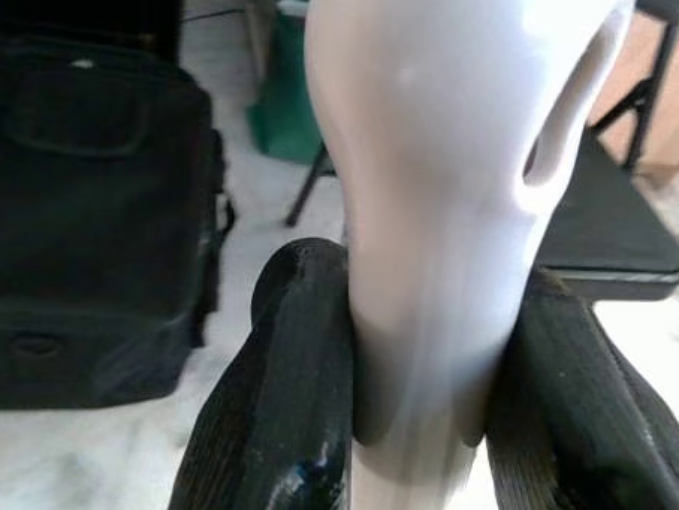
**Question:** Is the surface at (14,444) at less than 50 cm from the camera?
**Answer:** Nope

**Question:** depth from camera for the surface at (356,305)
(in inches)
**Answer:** 2.9 in

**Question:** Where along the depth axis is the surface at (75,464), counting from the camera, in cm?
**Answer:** 78.7 cm

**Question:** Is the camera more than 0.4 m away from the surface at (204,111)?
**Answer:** Yep

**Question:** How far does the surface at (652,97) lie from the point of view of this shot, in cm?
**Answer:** 82.9 cm

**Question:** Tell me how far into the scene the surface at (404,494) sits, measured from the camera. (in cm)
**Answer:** 9.4 cm

